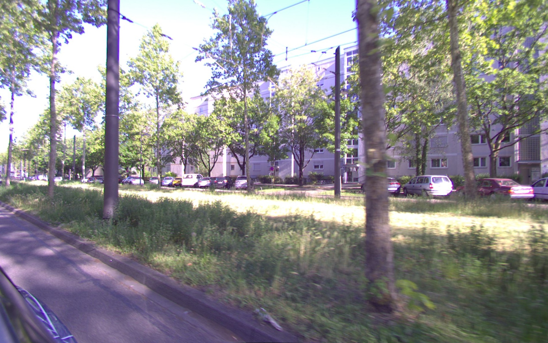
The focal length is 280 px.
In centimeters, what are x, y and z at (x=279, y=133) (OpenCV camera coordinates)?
(147, -525, 4134)

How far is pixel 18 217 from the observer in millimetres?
10448

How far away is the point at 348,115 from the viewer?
27.6m

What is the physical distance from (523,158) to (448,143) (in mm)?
7537

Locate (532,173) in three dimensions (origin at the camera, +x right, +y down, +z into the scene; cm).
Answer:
(2792, 29, 3023)

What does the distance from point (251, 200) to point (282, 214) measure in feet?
20.7

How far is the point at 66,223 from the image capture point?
7816mm

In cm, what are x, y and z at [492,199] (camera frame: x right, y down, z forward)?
(915, 115, 1168)

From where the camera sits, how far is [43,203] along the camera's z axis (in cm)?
1082

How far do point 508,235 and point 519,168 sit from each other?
33125 mm

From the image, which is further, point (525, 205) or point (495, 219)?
point (525, 205)

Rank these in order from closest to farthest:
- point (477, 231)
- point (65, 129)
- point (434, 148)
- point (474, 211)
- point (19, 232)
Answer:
1. point (477, 231)
2. point (19, 232)
3. point (474, 211)
4. point (434, 148)
5. point (65, 129)

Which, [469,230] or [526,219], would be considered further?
[526,219]

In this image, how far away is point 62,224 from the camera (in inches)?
300

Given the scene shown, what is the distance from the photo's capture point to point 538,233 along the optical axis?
3631mm

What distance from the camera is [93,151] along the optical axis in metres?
66.7

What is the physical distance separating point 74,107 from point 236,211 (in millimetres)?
48437

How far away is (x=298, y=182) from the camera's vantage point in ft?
136

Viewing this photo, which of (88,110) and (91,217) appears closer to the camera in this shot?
(91,217)

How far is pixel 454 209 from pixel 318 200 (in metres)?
6.22

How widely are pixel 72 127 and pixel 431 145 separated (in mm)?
54180

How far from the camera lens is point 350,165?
139 feet

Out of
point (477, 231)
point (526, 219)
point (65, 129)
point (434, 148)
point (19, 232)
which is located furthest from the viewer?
point (65, 129)
